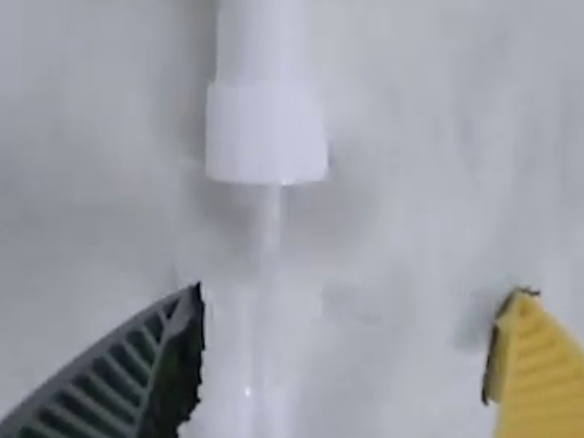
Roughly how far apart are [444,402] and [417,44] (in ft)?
0.268

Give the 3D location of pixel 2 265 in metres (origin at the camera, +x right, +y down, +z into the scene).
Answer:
(-0.064, 0.010, 0.161)

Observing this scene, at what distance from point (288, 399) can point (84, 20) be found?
95 millimetres

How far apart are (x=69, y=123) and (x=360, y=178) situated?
6.2cm

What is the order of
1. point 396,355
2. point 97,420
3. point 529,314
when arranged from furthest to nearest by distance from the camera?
point 396,355
point 529,314
point 97,420

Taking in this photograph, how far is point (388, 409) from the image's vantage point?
173mm

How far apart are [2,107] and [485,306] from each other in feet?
0.365

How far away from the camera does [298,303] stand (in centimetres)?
16.4

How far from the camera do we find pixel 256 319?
165mm

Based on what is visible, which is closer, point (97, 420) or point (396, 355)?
point (97, 420)

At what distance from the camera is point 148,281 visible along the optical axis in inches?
6.37

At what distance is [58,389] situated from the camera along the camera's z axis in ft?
0.330

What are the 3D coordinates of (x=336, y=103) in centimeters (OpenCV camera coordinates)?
(0.9, -2.4, 15.0)

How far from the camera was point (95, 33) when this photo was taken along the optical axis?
0.145 metres

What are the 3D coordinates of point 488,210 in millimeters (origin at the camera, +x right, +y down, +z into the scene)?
(41, -2, 158)

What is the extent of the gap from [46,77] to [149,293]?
51mm

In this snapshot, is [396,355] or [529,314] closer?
[529,314]

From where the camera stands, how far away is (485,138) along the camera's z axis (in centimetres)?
15.3

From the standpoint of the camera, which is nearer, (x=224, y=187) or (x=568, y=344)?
(x=568, y=344)

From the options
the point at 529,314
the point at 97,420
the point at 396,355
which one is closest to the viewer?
the point at 97,420

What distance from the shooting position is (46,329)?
16.6 centimetres

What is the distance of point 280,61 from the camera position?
0.470 feet
